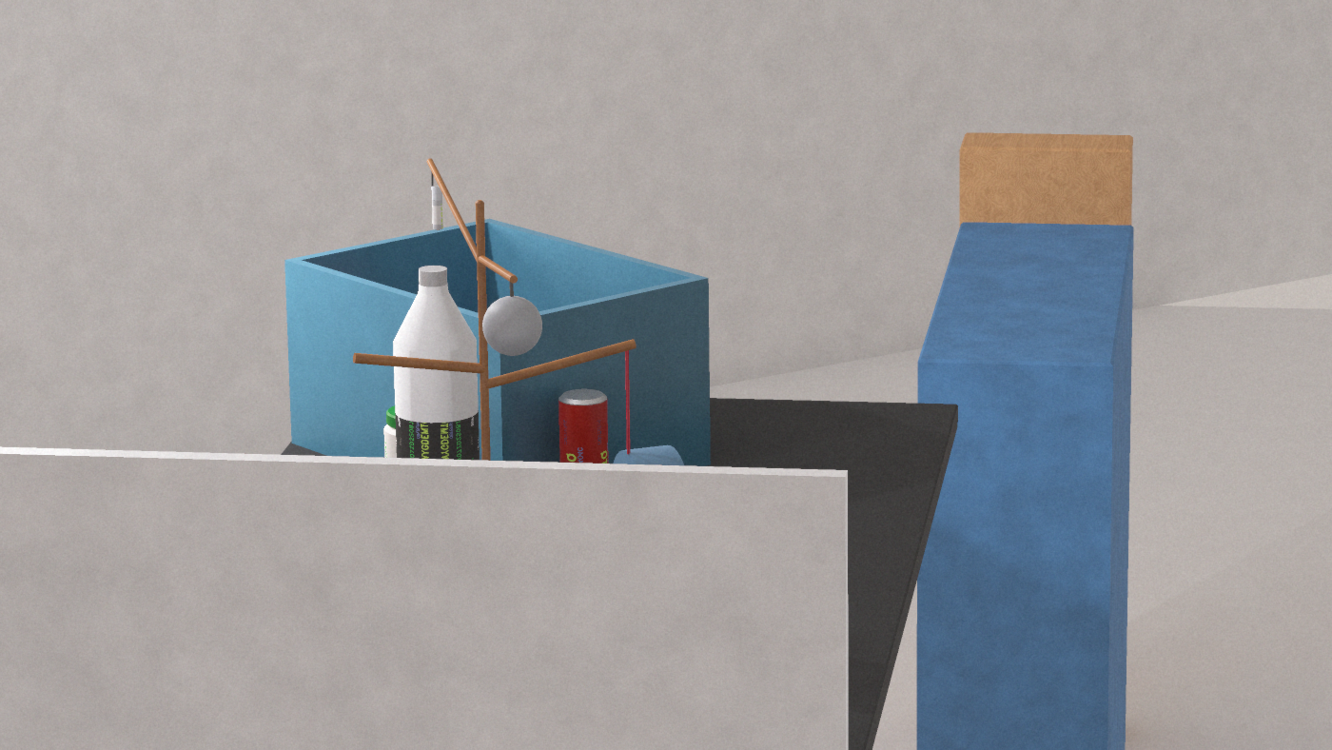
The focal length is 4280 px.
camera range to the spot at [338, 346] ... 16 feet
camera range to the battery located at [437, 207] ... 14 feet
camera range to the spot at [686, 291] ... 16 feet
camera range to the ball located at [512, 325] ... 13 feet
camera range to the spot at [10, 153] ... 25 feet
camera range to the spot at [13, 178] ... 25 feet
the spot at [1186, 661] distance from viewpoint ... 23 feet
